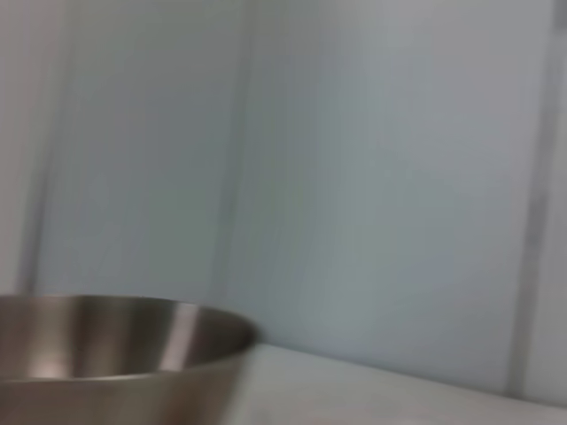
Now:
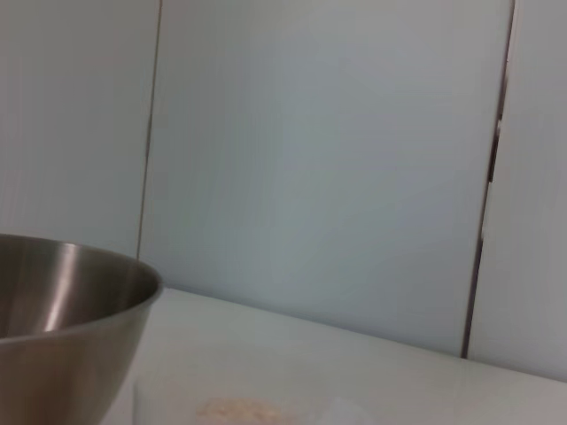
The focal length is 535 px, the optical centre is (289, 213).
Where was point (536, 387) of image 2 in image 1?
out of view
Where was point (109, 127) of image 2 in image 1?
[194, 198]
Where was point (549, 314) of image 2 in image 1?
out of view
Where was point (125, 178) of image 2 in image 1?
[208, 241]
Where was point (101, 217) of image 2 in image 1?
[187, 276]
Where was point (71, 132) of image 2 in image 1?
[161, 203]
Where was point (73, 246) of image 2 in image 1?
[191, 305]
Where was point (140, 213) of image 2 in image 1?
[222, 272]
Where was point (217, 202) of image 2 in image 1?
[290, 260]
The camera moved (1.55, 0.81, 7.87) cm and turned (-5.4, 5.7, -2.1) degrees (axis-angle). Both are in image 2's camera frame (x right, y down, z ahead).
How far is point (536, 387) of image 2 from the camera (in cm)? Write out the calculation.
Same point in image 1: out of view, so can't triangulate
Estimated depth ≈ 46.4 cm
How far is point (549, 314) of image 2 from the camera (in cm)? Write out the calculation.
Same point in image 1: out of view, so can't triangulate
Estimated depth ≈ 49.4 cm
